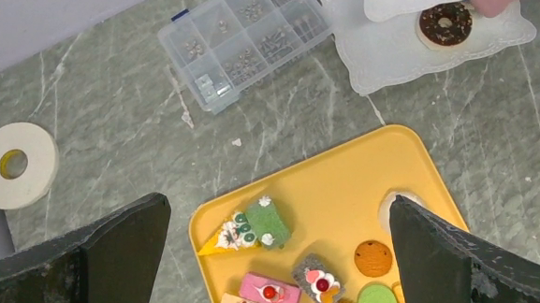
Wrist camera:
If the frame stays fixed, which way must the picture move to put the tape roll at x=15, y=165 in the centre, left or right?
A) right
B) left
A
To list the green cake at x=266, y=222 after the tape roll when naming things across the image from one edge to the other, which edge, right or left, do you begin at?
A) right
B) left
B
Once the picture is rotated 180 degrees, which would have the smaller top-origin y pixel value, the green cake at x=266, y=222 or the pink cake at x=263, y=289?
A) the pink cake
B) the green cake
A
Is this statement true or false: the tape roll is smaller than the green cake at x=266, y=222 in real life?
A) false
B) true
A
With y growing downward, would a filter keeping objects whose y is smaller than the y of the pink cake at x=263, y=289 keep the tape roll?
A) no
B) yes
B
